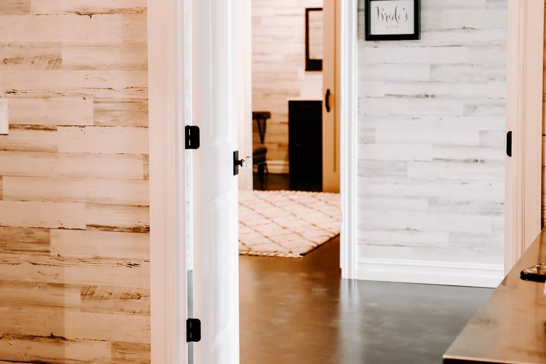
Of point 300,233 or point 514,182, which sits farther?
point 300,233

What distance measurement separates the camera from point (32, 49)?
9.68 ft

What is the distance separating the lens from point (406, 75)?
17.2 ft

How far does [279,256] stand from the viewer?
6.04 meters

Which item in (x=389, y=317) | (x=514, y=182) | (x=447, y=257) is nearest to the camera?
(x=514, y=182)

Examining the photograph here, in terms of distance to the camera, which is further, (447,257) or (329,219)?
(329,219)

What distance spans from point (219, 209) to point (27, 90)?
86cm

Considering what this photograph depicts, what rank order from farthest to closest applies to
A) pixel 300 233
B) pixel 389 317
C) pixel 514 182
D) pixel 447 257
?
pixel 300 233
pixel 447 257
pixel 389 317
pixel 514 182

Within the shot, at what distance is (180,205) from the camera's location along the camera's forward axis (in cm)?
284

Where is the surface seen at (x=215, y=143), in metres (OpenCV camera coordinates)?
(-0.22, -0.15, 3.02)

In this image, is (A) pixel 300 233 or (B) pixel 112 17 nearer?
(B) pixel 112 17

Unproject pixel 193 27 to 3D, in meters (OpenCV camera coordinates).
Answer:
(-0.29, -0.55, 2.82)

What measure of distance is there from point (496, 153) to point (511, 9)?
2543 mm

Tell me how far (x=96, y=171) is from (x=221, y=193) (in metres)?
0.49

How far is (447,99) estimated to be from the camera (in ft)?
17.0

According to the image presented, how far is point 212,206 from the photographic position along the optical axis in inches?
118

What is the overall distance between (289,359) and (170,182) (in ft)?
4.31

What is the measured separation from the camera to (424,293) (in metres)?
4.97

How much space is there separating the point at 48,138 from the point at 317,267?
3.04 metres

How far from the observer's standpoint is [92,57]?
114 inches

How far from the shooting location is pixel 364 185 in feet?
17.6

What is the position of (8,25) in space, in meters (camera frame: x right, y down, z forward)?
(-0.99, -0.59, 2.96)

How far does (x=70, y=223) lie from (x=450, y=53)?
120 inches
